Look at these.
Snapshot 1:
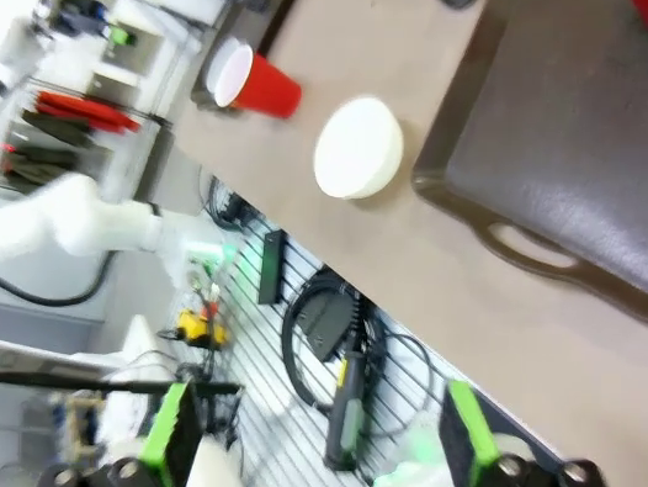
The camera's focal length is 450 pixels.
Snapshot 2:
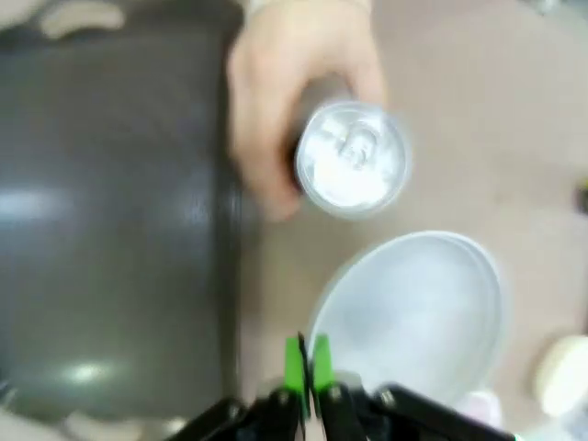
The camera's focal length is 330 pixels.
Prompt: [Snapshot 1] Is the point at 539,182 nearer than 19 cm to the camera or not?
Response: no

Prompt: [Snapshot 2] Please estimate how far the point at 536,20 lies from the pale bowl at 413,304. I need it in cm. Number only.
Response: 43.1

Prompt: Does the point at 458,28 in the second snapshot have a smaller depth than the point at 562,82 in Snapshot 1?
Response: yes

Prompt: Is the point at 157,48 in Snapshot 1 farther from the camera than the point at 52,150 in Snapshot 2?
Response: yes

